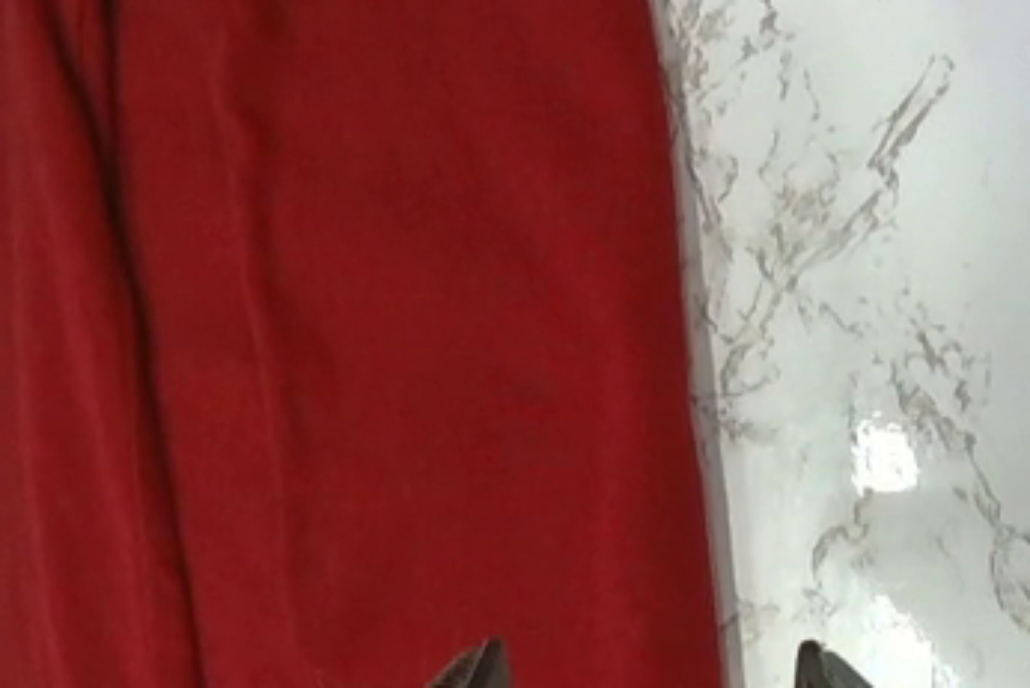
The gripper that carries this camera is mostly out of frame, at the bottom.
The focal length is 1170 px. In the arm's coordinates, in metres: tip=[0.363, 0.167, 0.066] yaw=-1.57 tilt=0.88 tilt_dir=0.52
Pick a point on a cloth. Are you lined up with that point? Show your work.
Cloth: at (248, 114)
Where the gripper would land if lowered vertically: (814, 607)
Gap right in the picture ~ -0.115 m
Gap up in the picture ~ 0.089 m
Picture right, in the arm's axes = (cos(yaw), sin(yaw)) = (cos(-1.57), sin(-1.57)) = (0.001, -1.000)
Picture up, in the arm's axes = (-sin(yaw), cos(yaw)) = (1.000, 0.001)
Move = gap right * picture right + gap up * picture up = -0.115 * (0.001, -1.000) + 0.089 * (1.000, 0.001) = (0.089, 0.115) m
Target = tip + move = (0.363, 0.167) + (0.089, 0.115) = (0.452, 0.282) m
Distance to move = sqrt(0.089**2 + 0.115**2) = 0.145 m
Lined up (within 0.02 m)? 0.145 >= 0.02, so no
